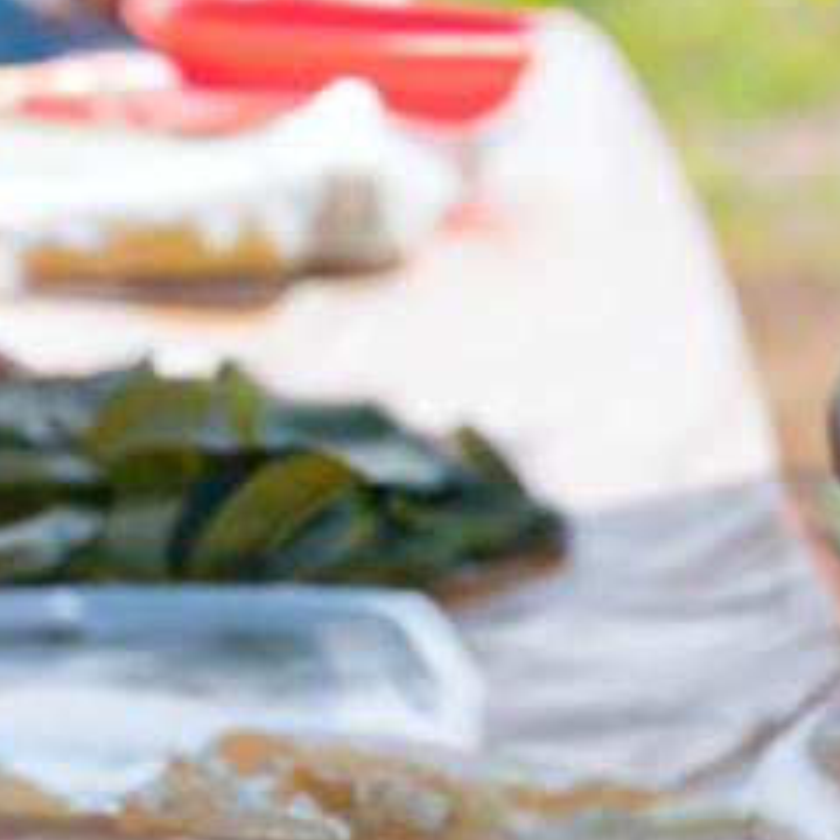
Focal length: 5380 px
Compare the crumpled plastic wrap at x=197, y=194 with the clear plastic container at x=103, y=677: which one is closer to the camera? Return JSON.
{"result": "clear plastic container"}
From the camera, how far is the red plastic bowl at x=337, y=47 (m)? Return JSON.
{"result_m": 2.51}
